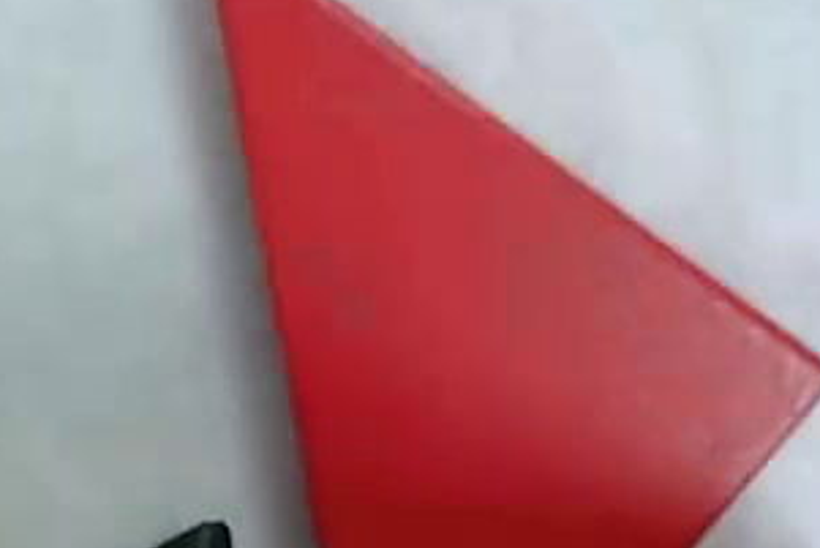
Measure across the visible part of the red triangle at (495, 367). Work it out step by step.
Physical size ≈ 4.3 cm
Edges: (292, 407), (763, 316)
Size in pixels = √((763 − 292)² + (407 − 316)²) = 480 px
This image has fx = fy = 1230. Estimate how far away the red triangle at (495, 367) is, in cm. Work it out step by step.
Distance from the camera = focal length × physical size ÷ size in pixels = 1230 × 4.3 ÷ 480 = 11.0 cm
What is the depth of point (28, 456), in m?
0.122
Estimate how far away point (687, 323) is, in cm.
10.9
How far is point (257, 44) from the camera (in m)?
0.105
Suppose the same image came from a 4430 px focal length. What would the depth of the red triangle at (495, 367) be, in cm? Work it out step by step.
Distance from the camera = focal length × physical size ÷ size in pixels = 4430 × 4.3 ÷ 480 = 39.7 cm
